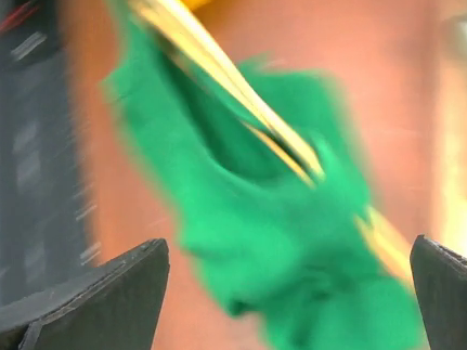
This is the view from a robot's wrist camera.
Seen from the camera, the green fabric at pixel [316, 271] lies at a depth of 34.5 centimetres.
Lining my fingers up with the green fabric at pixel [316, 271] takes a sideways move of 2.1 centimetres right.
